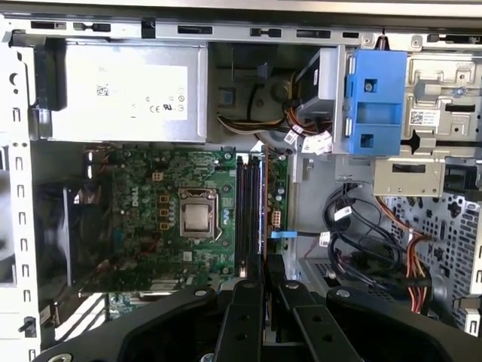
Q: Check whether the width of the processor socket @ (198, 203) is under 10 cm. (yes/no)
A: yes
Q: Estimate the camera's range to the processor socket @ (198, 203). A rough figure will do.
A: 39 cm, roughly.
